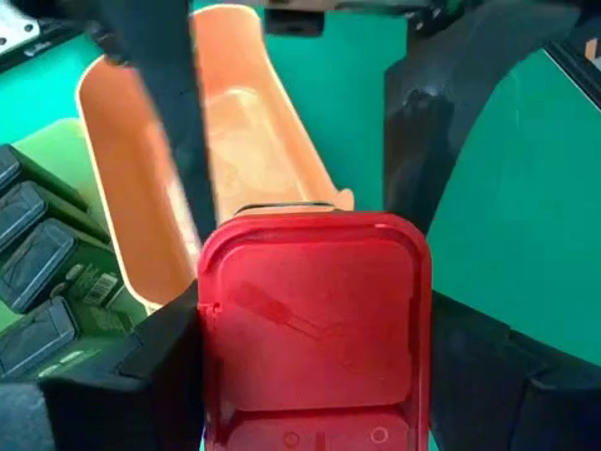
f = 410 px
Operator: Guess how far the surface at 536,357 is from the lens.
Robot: It's roughly 67 millimeters from the lens.
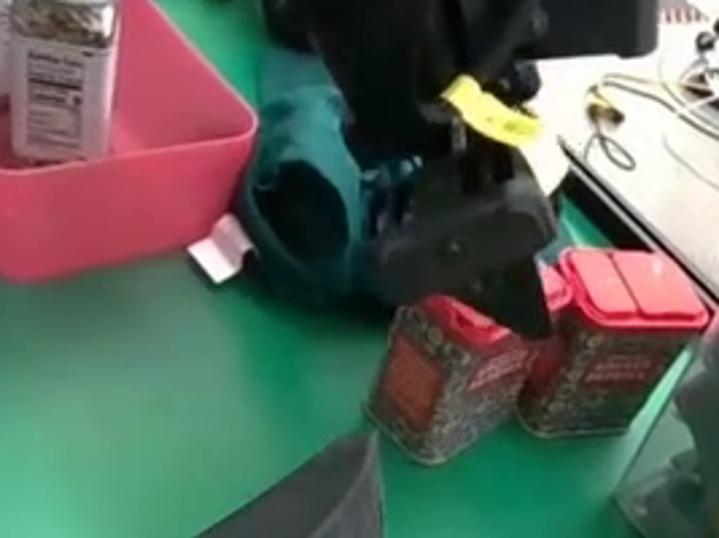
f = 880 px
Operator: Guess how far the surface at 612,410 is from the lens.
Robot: It's roughly 404 millimeters from the lens.
